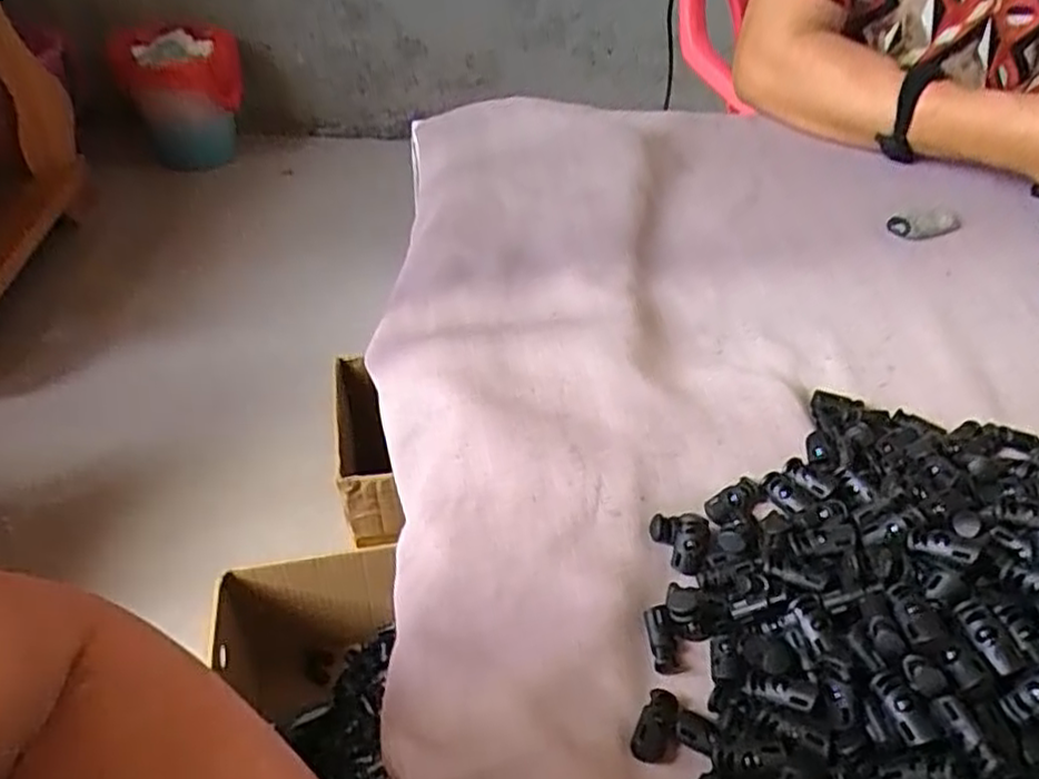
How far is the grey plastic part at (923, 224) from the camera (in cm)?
57.0
